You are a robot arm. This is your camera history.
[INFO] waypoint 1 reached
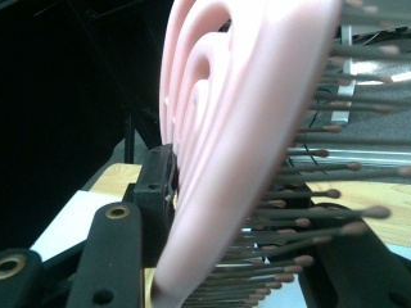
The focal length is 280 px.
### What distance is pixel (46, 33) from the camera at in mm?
1067 millimeters

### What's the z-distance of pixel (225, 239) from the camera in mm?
51 millimeters

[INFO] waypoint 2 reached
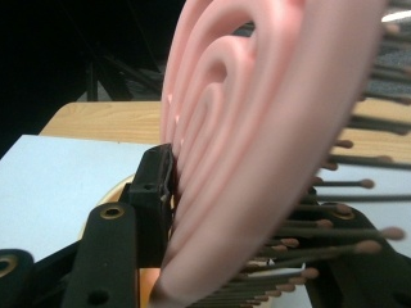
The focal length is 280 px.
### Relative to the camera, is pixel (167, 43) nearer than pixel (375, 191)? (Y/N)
N

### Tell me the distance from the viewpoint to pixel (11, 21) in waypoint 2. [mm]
954 millimeters

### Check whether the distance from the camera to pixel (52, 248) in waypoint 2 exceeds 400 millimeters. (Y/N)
N

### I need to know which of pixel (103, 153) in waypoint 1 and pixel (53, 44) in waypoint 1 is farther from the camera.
pixel (103, 153) in waypoint 1

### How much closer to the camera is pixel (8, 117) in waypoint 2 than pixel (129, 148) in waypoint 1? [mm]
489 millimeters

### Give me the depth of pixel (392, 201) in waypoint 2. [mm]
216 millimeters

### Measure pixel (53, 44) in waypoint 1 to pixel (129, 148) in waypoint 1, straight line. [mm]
602 millimeters

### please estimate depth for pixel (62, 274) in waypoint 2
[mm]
61 millimeters

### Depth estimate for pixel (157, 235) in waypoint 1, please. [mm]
77 millimeters

